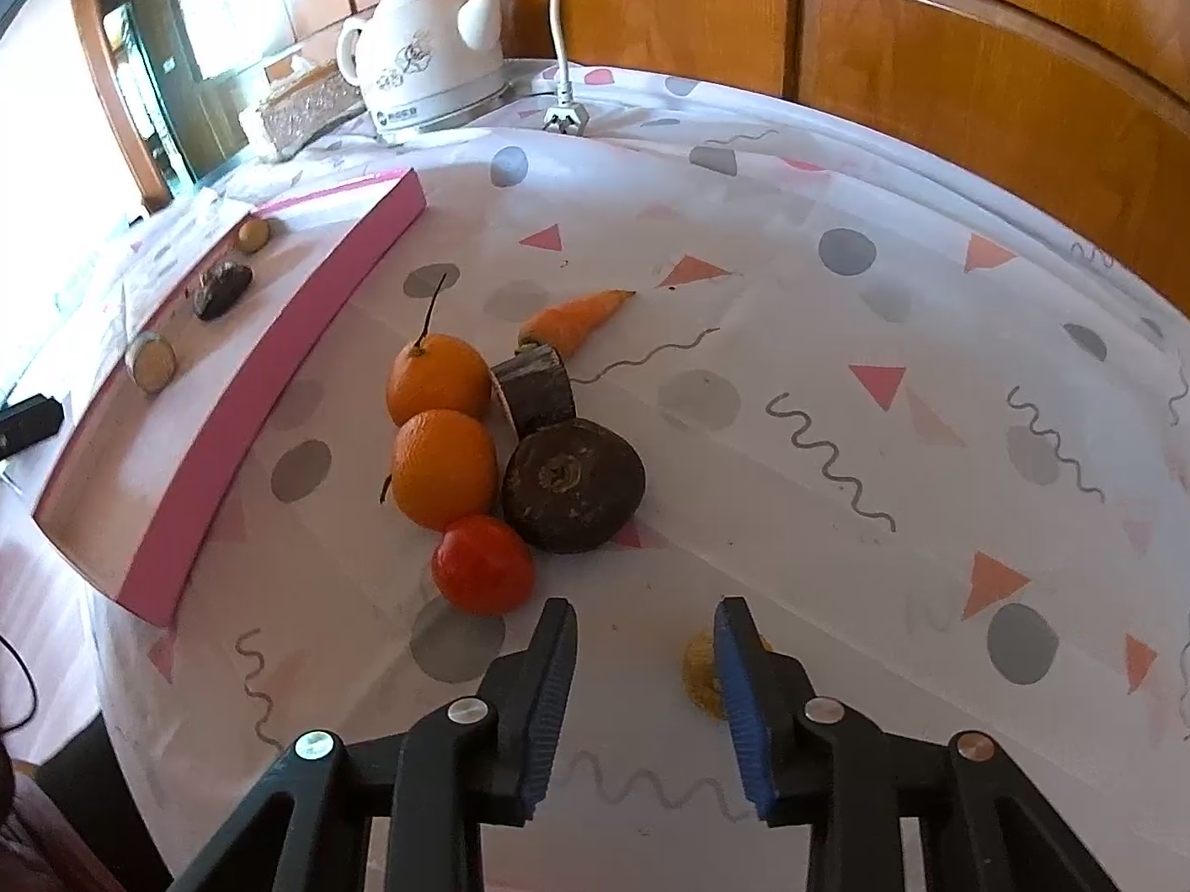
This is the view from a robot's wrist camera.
Q1. which is bigger, the dark round fruit at (573, 485) or the red tomato at (479, 565), in real life?
A1. The dark round fruit

Q2. To land on the dark round fruit at (573, 485), should the carrot at (563, 326) move up or down on screen?
A2. Down

Q3. Taking the red tomato at (479, 565) as the reference, is the carrot at (563, 326) closer or farther from the camera's point of view?
A3. Farther

Q4. the move from the red tomato at (479, 565) to the dark round fruit at (573, 485) in camera left/right, up/down, forward/back?
A4. 0.025 m to the right / 0.022 m up / 0.015 m forward

